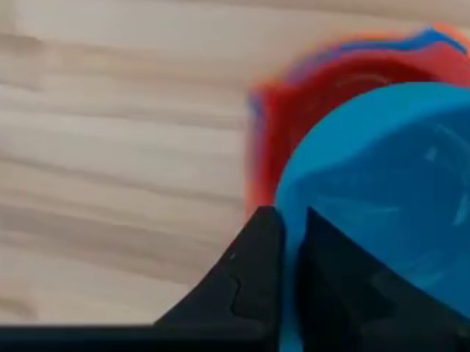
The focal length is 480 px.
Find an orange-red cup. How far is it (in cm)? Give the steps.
Pixel: (282, 117)
Opposite edges: (251, 151), (459, 33)
Size in the image = √((459 − 251)² + (151 − 33)²) = 239 px
Real size ≈ 10.3 cm
Distance from the camera = focal length × real size ÷ size in the image = 480 × 10.3 ÷ 239 = 20.7 cm
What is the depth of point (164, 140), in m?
0.233
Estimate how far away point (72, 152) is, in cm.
24.5
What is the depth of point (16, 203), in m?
0.258
